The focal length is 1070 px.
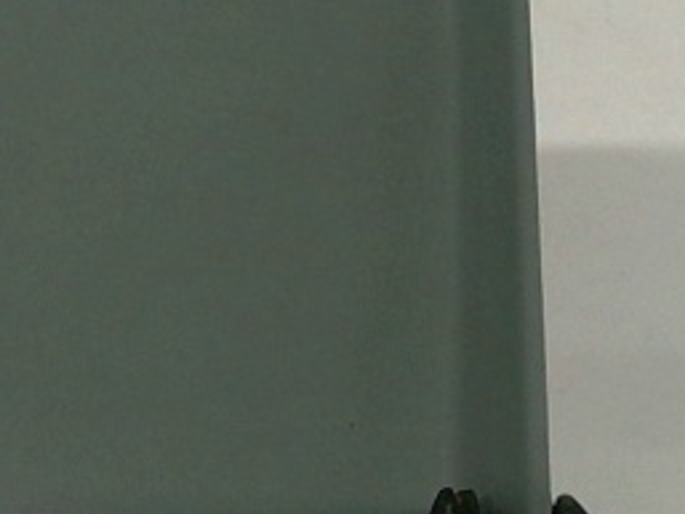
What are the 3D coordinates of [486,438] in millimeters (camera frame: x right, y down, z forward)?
(14, 18, 105)

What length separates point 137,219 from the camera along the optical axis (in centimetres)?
13.0

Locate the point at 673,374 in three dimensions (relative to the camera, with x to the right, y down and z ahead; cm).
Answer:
(6.7, 2.4, 21.1)

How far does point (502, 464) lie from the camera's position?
0.098 m

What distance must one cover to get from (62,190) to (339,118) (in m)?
0.035

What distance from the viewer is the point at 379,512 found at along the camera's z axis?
0.108 m

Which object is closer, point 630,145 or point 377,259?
point 377,259

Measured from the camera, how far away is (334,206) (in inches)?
5.05

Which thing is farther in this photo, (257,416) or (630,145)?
(630,145)

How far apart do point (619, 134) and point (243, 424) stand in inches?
6.49

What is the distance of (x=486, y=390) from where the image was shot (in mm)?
108

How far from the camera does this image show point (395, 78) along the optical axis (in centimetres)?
13.8

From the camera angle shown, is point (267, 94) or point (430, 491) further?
point (267, 94)

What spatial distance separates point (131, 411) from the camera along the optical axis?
0.116m

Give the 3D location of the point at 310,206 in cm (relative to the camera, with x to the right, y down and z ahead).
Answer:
(-0.4, -0.6, 12.8)

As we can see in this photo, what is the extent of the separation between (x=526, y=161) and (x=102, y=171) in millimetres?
53

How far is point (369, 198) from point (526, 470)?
0.047 meters

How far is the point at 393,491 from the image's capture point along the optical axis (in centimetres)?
10.9

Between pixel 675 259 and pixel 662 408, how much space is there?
38mm

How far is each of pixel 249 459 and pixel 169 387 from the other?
0.041ft

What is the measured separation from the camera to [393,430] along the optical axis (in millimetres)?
113

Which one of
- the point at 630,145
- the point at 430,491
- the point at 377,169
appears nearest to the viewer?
the point at 430,491

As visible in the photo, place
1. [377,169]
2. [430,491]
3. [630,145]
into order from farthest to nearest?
[630,145]
[377,169]
[430,491]
